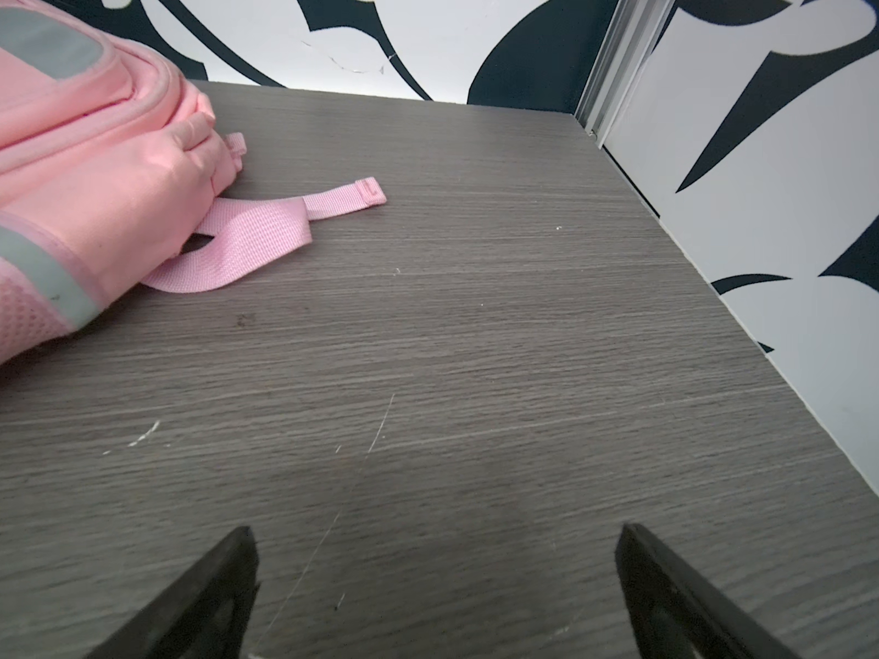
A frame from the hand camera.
### Which way should the loose pink strap seen at (x=256, y=228) slide to reach the nearer side edge of the photo, right or left?
a. left
b. right
a

### Would it be wrong to say the gripper is to the right of the loose pink strap seen at (x=256, y=228) in the wrist camera image?
a. no
b. yes
a

